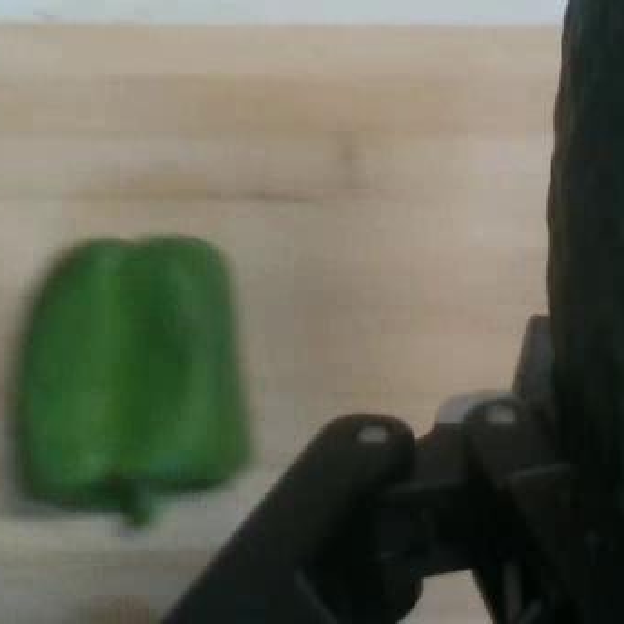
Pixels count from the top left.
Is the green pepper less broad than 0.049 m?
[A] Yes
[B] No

[B] No

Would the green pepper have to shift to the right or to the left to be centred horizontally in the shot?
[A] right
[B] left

[A] right

